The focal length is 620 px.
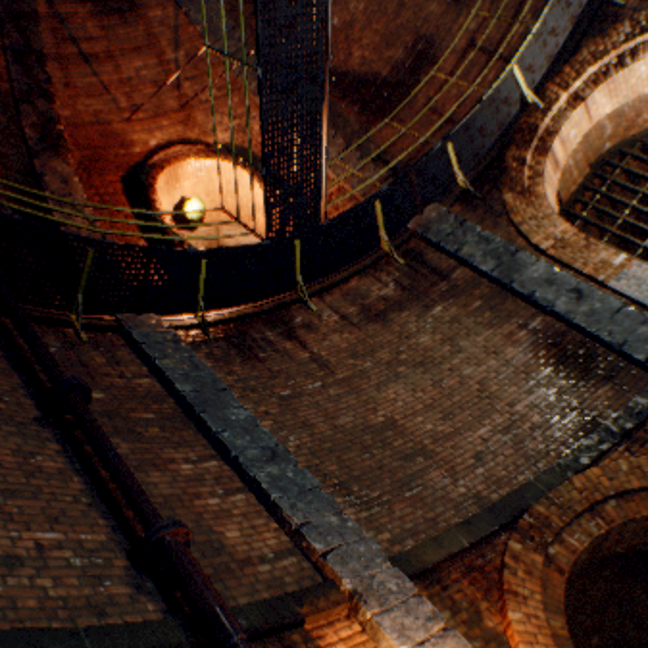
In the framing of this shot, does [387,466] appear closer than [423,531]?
No

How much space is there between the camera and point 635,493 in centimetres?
705

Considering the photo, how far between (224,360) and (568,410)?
15.4ft

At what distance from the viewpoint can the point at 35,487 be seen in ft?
15.3

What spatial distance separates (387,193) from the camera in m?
10.5

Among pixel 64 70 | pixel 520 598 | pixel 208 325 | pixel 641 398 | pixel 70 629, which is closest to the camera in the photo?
pixel 70 629

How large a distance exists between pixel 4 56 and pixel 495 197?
8.68m

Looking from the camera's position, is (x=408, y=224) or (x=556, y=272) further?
(x=408, y=224)

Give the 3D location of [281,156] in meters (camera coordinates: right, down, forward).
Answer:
(-0.59, -2.22, 8.90)

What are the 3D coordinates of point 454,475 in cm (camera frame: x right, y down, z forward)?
(158, 186, 724)

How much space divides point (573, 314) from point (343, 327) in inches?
133

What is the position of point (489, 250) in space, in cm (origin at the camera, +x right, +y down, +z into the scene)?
(266, -110, 1022)

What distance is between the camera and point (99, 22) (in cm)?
1256

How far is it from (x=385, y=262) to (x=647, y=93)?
5.30 meters

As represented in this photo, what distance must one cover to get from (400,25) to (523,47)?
3193mm

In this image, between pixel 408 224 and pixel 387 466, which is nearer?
pixel 387 466

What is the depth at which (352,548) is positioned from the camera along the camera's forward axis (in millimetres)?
5594

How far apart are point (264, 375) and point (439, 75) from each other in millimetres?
6448

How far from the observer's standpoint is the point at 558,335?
9.03 m

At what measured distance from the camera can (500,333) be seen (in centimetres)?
927

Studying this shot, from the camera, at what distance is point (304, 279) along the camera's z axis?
10297 mm

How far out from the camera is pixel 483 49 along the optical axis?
12445 millimetres

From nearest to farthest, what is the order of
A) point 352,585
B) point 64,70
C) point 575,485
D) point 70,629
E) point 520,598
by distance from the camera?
point 70,629 < point 352,585 < point 520,598 < point 575,485 < point 64,70
